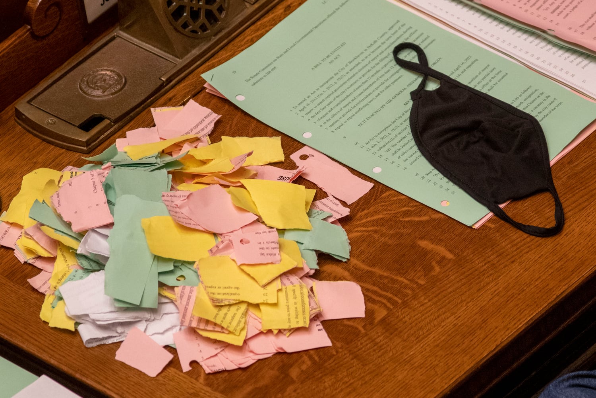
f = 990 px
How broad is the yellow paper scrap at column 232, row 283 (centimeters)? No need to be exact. about 5 centimeters
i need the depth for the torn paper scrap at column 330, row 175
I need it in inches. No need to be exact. about 35 inches
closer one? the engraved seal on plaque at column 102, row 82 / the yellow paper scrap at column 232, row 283 the yellow paper scrap
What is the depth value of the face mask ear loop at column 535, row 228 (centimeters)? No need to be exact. about 83 centimeters
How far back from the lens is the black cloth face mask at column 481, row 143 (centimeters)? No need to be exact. about 89 centimeters
